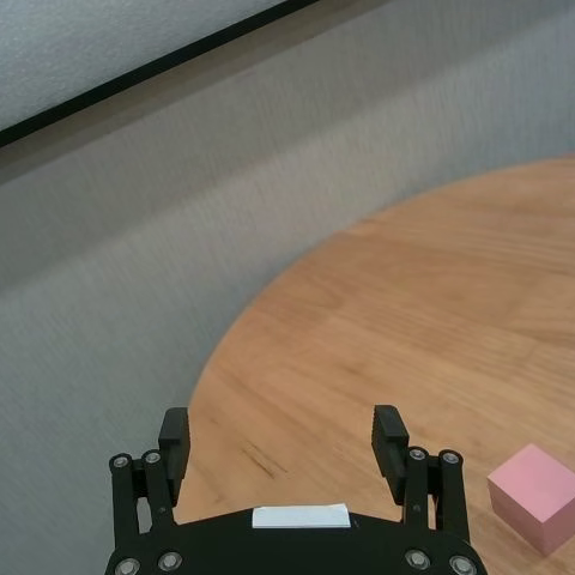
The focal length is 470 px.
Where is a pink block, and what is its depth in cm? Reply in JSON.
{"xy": [539, 496], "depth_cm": 21.3}
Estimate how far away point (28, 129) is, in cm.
39.1
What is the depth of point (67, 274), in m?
0.473
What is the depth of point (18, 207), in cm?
43.4
